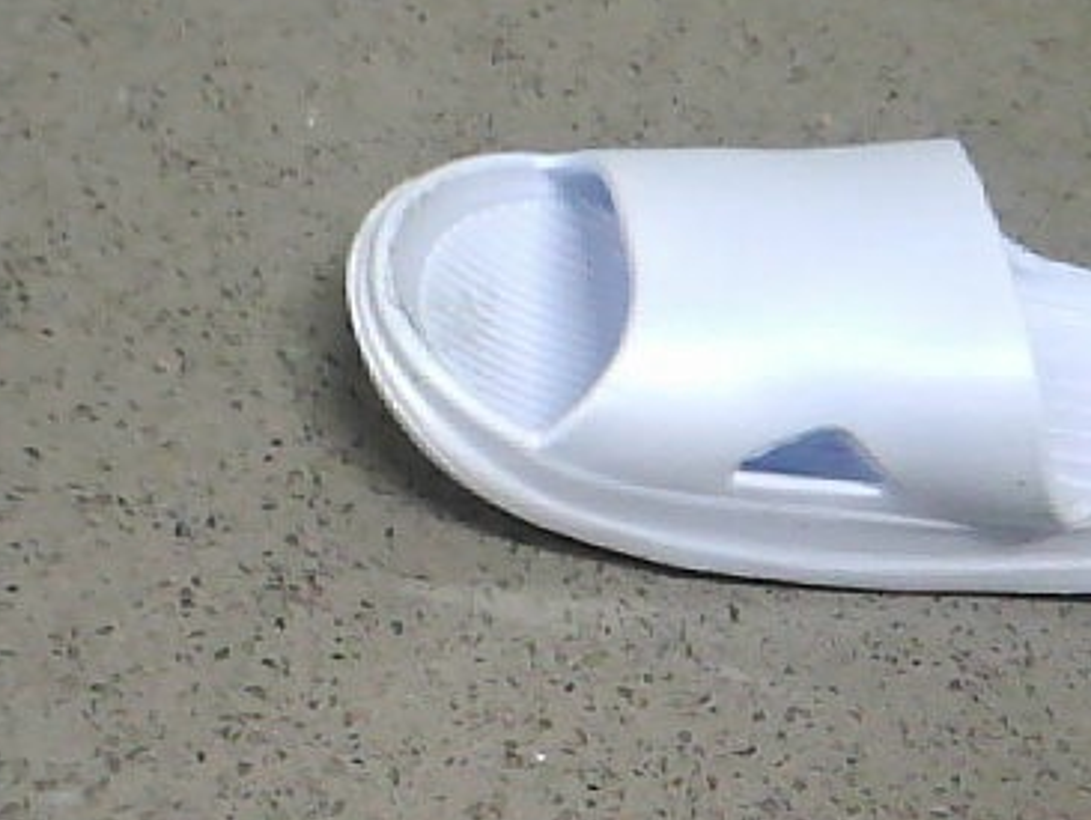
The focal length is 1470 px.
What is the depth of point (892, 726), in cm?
28.9
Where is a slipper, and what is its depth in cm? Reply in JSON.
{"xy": [701, 359], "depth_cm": 25.9}
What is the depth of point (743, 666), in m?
0.28
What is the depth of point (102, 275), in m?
0.29
